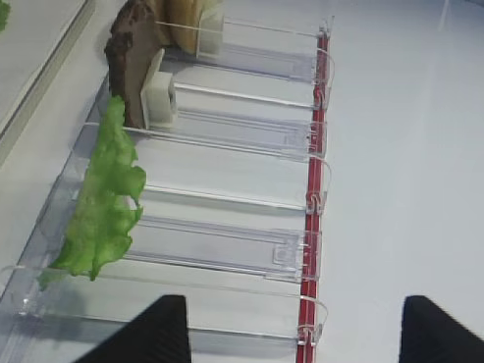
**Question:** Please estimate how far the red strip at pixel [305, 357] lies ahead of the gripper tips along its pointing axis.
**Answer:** 137 mm

